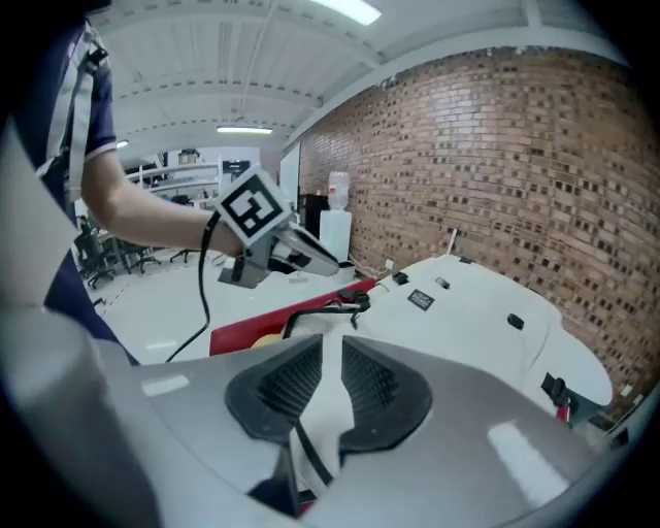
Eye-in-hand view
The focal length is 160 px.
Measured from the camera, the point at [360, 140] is 161 cm away.
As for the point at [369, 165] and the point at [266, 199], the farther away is the point at [369, 165].
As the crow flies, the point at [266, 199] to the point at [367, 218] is 176 cm.
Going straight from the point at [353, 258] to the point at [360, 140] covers 153 cm.
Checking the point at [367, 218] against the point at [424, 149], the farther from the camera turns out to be the point at [367, 218].
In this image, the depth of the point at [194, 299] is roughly 134 cm.
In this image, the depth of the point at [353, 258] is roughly 215 cm.
